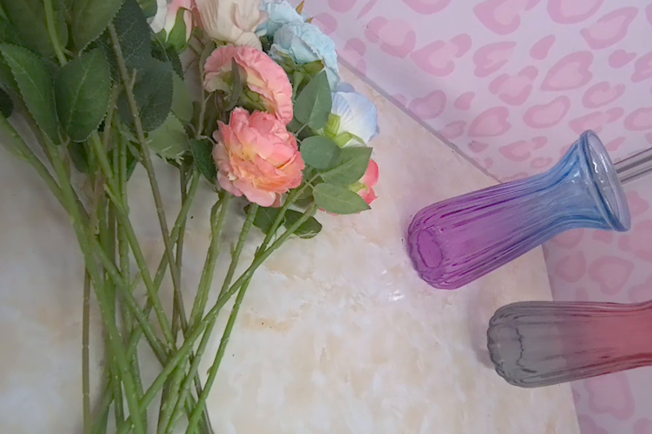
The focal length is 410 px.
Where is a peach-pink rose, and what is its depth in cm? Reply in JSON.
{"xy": [256, 154], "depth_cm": 30.3}
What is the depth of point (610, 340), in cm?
45.1
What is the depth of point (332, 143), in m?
0.40
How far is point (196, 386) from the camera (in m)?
0.29
